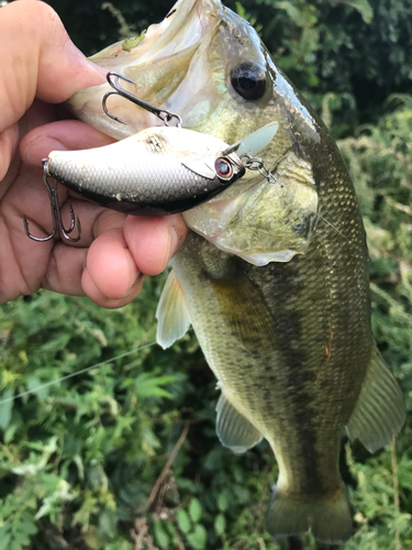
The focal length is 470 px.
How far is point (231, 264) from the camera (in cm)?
18.7
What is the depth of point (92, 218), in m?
0.19
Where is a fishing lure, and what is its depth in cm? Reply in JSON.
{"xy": [147, 167], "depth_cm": 13.2}
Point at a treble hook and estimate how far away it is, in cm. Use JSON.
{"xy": [55, 215], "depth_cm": 14.7}
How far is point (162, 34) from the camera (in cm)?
15.1
